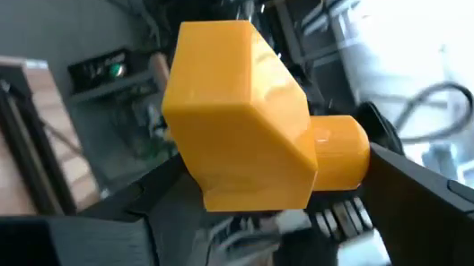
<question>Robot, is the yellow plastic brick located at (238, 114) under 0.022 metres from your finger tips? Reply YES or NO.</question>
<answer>NO.</answer>
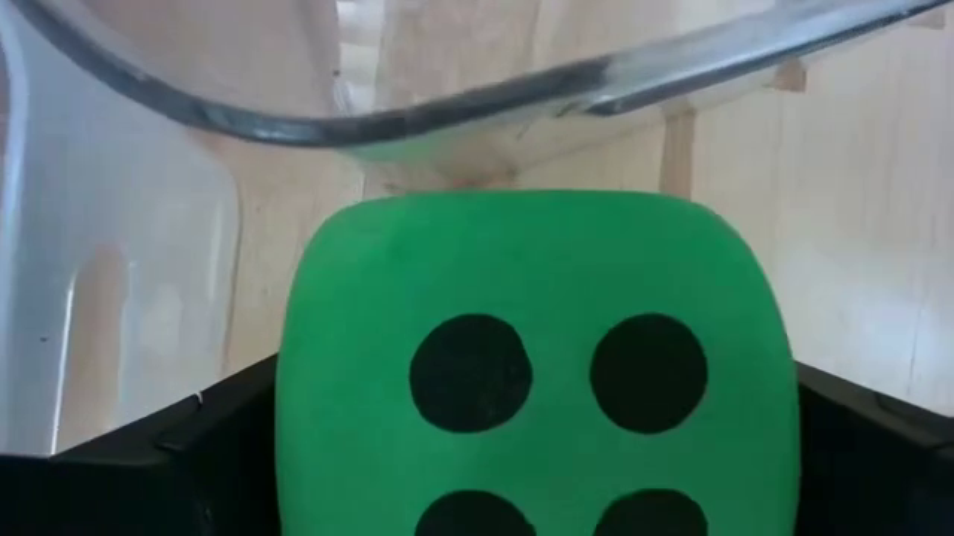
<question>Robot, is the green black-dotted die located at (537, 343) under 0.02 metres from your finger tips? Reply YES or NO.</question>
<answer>NO.</answer>
